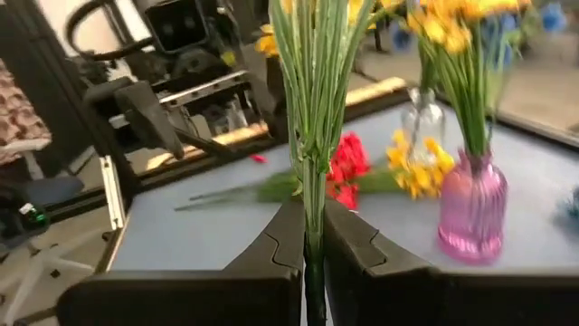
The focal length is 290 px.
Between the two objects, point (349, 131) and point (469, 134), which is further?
point (349, 131)

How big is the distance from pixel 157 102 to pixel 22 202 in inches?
24.50

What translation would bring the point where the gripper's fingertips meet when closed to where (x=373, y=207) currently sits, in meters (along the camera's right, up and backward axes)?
(0.115, -0.052, -0.322)

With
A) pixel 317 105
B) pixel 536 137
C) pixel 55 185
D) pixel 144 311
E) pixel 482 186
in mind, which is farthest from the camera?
pixel 55 185

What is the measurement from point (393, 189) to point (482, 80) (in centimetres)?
23.3

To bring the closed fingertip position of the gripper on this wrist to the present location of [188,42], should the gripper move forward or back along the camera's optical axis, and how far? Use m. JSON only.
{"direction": "forward", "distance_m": 0.145}

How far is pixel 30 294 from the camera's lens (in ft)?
5.22

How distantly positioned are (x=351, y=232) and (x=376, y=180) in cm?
39.3

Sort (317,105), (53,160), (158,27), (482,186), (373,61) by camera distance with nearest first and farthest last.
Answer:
(317,105), (158,27), (482,186), (53,160), (373,61)

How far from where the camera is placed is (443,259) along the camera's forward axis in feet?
1.08

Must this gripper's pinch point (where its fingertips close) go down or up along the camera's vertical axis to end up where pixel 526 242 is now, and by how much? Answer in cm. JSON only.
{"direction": "down", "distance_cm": 7.3}

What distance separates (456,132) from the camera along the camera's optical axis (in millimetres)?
551

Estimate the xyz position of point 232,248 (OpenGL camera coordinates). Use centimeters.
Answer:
(-8.2, -13.0, -43.2)

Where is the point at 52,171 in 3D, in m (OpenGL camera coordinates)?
(-2.539, -0.125, -3.133)

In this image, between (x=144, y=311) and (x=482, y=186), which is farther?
(x=482, y=186)

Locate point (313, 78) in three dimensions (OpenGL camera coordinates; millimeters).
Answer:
(8, 26, -95)

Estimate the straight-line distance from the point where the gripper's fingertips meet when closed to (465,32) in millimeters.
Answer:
218

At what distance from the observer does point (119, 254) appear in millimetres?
486

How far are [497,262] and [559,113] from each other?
226.2 centimetres

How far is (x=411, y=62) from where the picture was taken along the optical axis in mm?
3449

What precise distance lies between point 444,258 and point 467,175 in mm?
106

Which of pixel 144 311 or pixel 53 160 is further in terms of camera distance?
pixel 53 160

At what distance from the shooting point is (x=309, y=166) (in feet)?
0.32

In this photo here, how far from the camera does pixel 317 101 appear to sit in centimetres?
9.6

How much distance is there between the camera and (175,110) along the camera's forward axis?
0.854 feet

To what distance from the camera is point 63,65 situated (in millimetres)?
528

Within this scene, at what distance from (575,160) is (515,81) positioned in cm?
261.4
